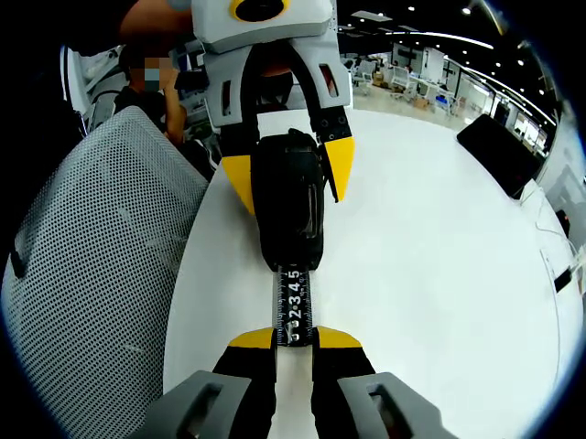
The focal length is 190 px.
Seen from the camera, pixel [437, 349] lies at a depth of 101 millimetres.
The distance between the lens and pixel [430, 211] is 185 millimetres.
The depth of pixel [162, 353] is 130 millimetres.
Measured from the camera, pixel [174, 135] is 583 millimetres away.
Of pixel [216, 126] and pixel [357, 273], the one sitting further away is pixel [357, 273].
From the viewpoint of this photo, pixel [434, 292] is 131 millimetres away.
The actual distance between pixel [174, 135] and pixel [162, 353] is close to 752 millimetres.
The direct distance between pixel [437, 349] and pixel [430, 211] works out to 152 millimetres.
